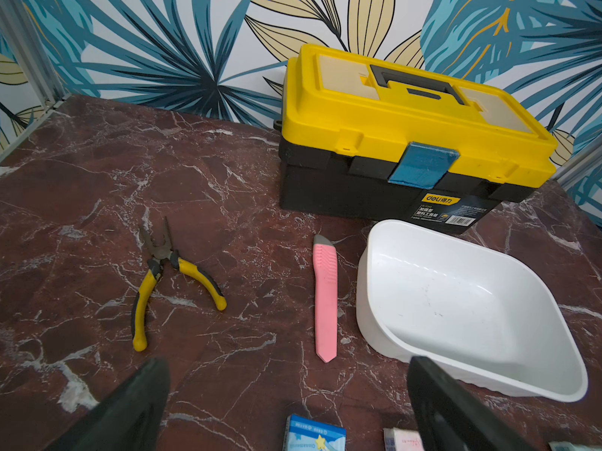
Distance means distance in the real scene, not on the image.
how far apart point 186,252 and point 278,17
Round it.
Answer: Around 39cm
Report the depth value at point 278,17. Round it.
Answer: Around 42cm
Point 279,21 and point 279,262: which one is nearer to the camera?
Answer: Point 279,262
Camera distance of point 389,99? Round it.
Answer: Around 30cm
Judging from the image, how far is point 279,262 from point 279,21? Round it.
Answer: Around 38cm
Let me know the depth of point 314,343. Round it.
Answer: Around 30cm
